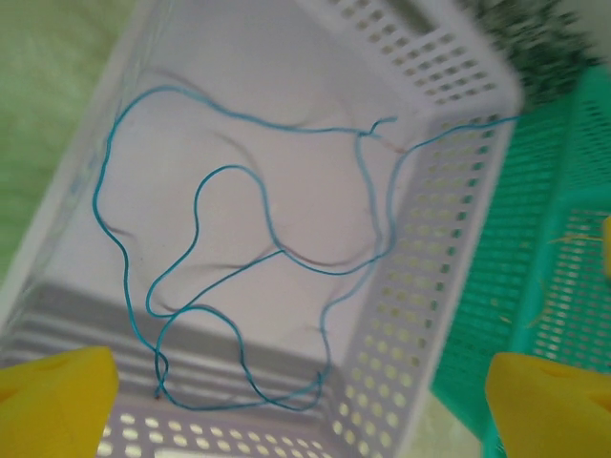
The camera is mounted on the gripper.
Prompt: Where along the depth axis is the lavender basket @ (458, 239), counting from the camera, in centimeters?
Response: Around 28.5 centimeters.

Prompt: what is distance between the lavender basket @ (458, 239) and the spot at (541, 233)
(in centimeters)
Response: Roughly 7.2 centimeters in a straight line.

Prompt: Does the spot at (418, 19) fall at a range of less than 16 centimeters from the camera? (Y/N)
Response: N

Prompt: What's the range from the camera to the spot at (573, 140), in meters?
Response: It's 0.308 meters away.

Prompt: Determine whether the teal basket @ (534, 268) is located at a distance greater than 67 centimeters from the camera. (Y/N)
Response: N

